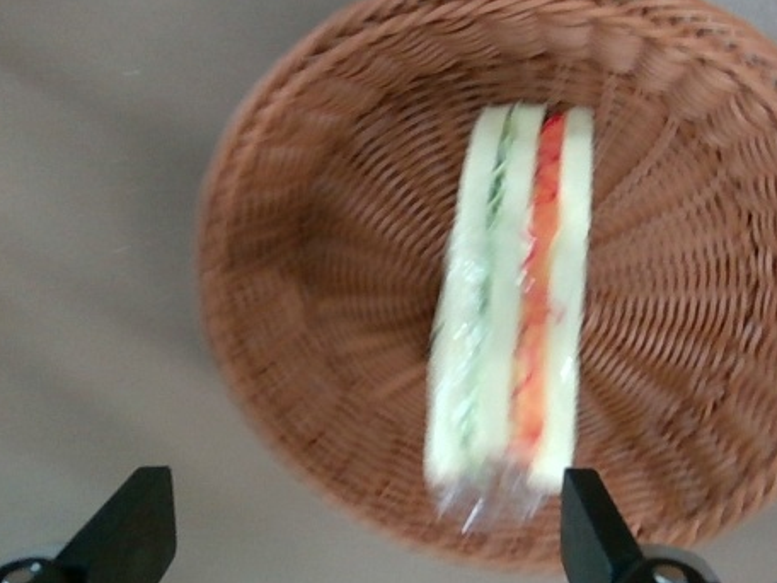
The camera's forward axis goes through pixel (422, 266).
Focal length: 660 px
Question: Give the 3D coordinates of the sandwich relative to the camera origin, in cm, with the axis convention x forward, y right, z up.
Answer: 24.0, 3.3, -1.9

